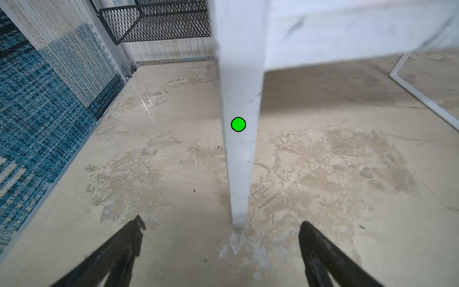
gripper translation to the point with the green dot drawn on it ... right 0.7 centimetres, up 6.7 centimetres and back 1.0 centimetres
